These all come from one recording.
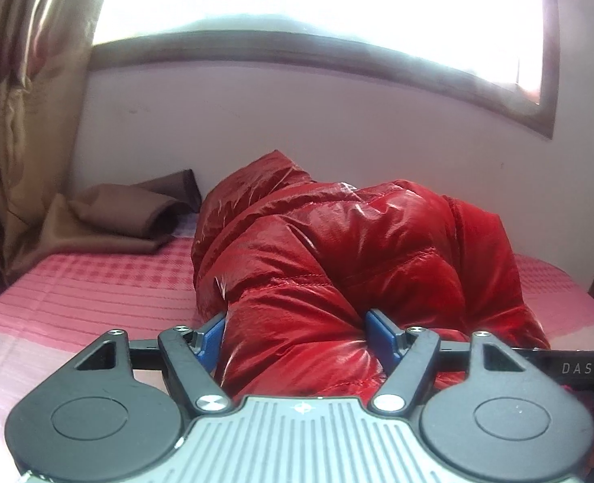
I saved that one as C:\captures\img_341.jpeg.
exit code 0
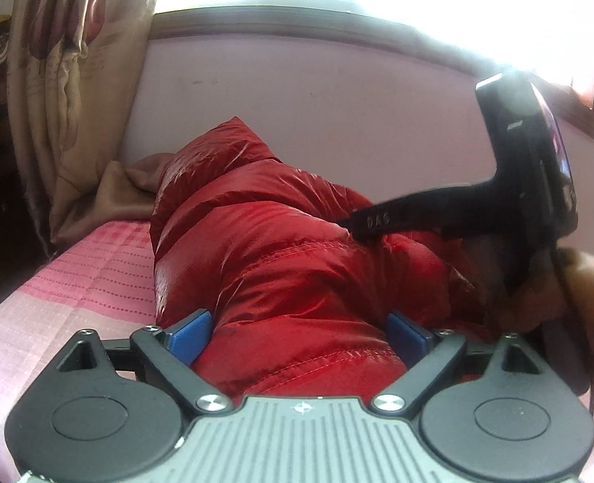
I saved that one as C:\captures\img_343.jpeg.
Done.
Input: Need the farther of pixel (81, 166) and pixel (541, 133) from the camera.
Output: pixel (81, 166)
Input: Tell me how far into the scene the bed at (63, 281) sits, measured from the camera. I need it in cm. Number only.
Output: 29.1
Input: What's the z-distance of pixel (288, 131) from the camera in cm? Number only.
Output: 54.5
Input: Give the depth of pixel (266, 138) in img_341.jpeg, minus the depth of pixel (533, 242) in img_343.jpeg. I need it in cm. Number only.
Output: 43.1
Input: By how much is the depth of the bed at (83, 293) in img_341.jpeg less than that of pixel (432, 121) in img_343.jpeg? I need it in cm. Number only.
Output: 18.3
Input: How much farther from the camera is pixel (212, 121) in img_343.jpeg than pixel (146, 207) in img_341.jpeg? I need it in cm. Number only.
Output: 9.8
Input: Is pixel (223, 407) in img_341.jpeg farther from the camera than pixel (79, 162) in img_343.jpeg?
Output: no
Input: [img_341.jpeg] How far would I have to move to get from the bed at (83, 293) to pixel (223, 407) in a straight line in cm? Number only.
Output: 37.0
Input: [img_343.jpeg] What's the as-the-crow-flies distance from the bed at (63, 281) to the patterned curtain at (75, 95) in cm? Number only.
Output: 37.4
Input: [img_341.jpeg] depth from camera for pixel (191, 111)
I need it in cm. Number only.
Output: 51.6
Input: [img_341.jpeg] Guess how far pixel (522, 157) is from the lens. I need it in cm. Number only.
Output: 51.1
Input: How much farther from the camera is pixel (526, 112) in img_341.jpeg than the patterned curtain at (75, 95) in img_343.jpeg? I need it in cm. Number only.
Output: 6.2
